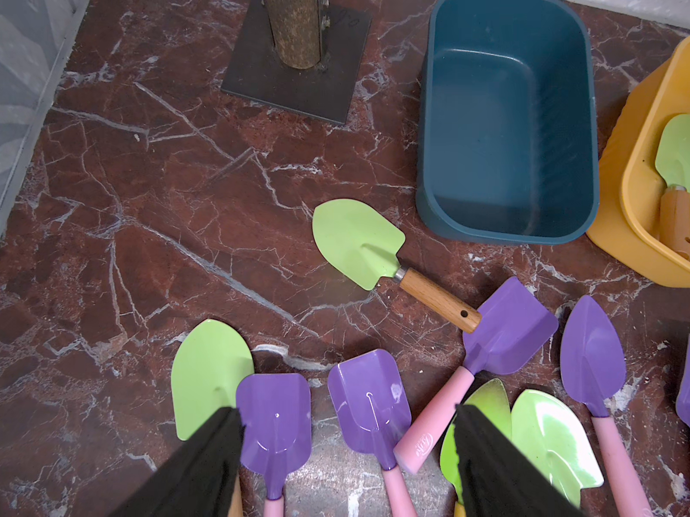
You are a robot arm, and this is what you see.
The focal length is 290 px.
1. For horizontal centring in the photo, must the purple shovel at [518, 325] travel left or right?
left
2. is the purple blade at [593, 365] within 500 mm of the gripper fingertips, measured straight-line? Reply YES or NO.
YES
